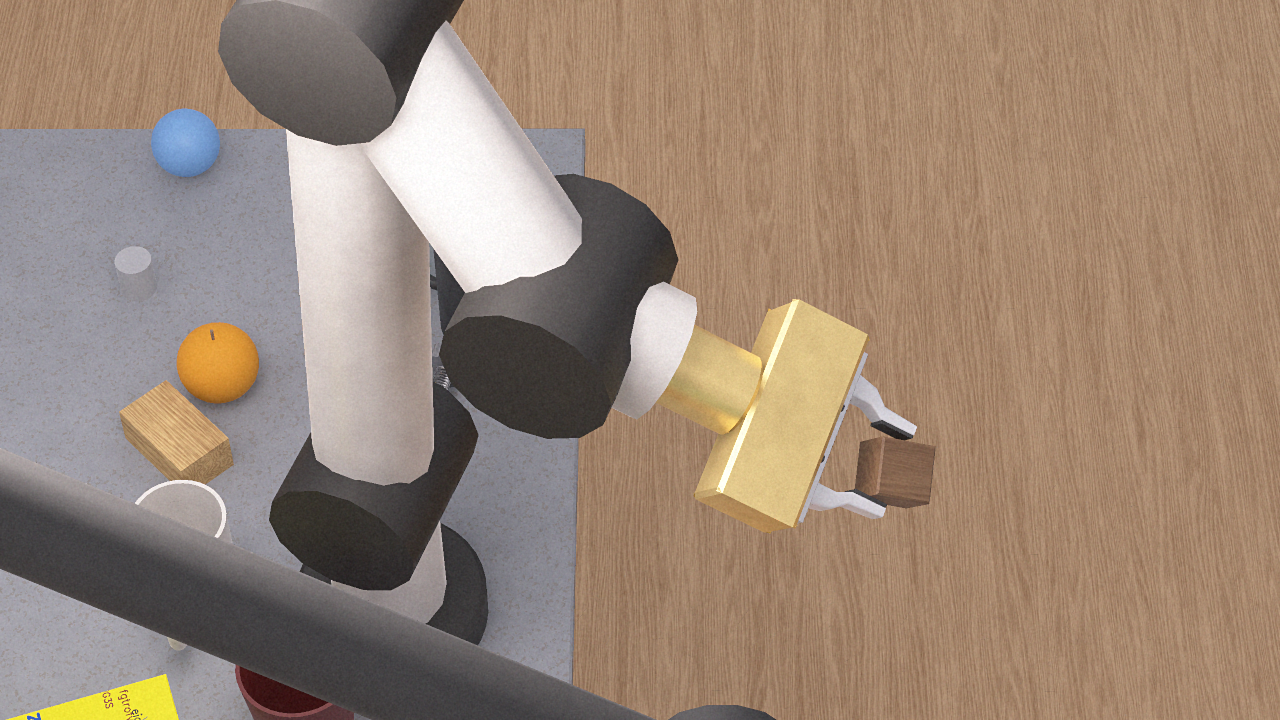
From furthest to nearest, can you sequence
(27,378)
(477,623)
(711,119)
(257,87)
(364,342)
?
1. (711,119)
2. (27,378)
3. (477,623)
4. (364,342)
5. (257,87)

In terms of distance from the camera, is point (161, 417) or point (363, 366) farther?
point (161, 417)

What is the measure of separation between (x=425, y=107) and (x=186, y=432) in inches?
25.41

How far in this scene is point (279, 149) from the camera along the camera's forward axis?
2.352 metres

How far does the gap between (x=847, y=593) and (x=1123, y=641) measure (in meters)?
0.299

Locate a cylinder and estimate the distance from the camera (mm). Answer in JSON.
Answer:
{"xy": [135, 273], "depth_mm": 2222}

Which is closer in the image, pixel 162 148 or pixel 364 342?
pixel 364 342

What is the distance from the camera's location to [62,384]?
2.195 metres

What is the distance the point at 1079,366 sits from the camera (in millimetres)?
3223

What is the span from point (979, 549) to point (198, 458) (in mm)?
1196

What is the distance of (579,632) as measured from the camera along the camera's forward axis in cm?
299.7

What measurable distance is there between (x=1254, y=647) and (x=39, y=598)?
143.7 centimetres

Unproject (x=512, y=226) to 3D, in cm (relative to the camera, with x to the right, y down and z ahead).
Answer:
(-7.2, -7.6, 158.4)

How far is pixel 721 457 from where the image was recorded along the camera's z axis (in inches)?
65.65

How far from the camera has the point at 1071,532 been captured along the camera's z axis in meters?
3.075

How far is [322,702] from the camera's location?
1992 mm

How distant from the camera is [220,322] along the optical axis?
217.1 cm

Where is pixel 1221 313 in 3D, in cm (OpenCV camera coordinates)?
(68.3, -5.5, 327.1)
